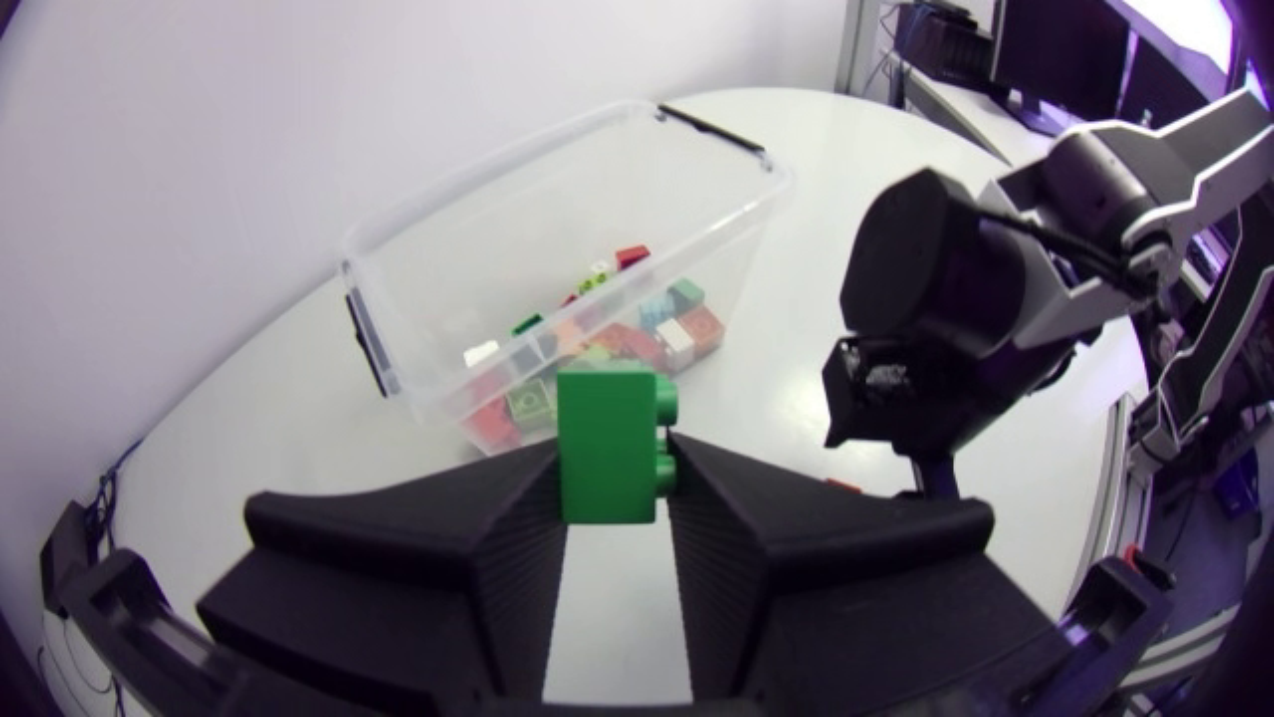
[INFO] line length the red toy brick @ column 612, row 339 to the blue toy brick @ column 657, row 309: 36 mm
